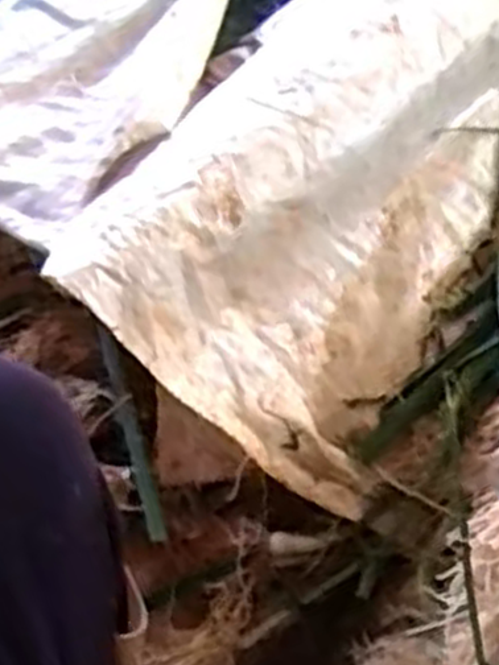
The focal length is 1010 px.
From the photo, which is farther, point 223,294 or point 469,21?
point 469,21

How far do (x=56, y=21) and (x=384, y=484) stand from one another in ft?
1.36

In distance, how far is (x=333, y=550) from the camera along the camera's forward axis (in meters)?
0.63

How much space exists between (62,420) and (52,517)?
0.115 feet

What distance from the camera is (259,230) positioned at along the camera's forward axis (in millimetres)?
594

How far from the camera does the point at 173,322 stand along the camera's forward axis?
21.90 inches

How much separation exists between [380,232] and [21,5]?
0.32 meters

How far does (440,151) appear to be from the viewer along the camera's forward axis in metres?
0.70

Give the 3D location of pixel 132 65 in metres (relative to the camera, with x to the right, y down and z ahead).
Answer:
(-0.082, -0.189, 0.728)

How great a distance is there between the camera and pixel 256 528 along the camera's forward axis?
0.62 metres

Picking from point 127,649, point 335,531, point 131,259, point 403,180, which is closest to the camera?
point 127,649

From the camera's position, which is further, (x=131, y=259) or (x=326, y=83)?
(x=326, y=83)

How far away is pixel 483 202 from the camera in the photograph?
702 mm

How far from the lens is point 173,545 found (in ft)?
2.07

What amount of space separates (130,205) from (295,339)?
0.439 feet

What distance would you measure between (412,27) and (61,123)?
0.809 ft

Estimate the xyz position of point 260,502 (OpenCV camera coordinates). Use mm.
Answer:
(7, 105, 627)

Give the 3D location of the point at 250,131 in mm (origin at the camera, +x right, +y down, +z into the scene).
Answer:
(1, -120, 607)

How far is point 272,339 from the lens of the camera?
0.62 m

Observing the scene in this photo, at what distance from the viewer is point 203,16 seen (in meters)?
0.74

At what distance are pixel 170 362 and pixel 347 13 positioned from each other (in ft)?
0.92

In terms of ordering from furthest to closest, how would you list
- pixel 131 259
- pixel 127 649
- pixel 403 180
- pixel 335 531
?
1. pixel 403 180
2. pixel 335 531
3. pixel 131 259
4. pixel 127 649

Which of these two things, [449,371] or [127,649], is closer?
[127,649]
